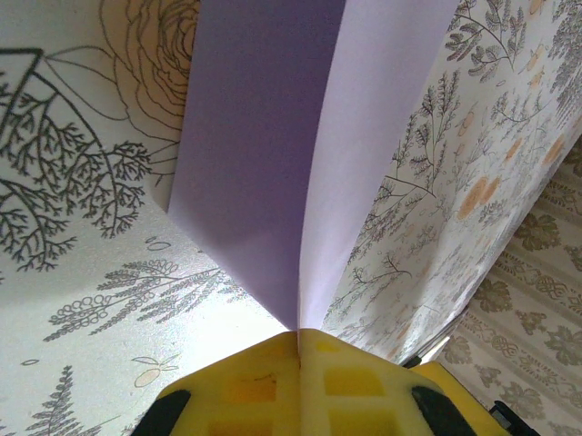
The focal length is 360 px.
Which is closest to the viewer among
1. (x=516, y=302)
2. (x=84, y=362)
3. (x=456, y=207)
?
(x=84, y=362)

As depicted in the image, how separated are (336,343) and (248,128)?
2.04 inches

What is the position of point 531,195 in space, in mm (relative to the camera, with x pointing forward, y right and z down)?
(479, 324, -31)

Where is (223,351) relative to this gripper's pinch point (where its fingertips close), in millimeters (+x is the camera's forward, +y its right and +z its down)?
(47, -30, 19)

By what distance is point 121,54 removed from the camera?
63mm

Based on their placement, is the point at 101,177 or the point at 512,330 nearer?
the point at 101,177

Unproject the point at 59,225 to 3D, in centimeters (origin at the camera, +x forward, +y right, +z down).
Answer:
(7.1, -4.8, 0.1)

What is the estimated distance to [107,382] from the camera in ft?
0.345

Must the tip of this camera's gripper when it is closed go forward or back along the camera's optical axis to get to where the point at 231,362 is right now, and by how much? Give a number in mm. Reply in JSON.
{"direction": "back", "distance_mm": 20}

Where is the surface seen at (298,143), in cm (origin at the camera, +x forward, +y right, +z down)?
(6.9, 0.1, -1.5)

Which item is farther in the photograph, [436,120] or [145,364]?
[436,120]

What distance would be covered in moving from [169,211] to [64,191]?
0.024 meters

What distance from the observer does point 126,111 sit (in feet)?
0.226

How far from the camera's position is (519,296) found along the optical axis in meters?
0.627

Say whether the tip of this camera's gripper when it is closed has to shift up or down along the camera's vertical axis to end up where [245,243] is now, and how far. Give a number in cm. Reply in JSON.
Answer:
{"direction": "up", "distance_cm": 2.8}

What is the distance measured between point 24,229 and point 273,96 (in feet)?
0.177

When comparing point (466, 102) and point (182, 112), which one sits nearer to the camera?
point (182, 112)

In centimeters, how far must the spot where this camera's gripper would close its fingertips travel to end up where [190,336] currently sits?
4.7

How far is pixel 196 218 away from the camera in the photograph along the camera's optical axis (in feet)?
0.276

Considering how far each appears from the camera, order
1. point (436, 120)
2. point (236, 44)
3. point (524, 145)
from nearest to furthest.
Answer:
point (236, 44) < point (436, 120) < point (524, 145)

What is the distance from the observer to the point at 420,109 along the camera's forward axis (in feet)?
0.482

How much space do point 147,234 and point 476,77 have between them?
0.537 feet

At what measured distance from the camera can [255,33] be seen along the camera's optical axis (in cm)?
6.5

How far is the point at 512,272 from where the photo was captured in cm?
63.0

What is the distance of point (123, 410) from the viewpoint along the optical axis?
117 mm

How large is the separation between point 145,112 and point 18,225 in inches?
1.27
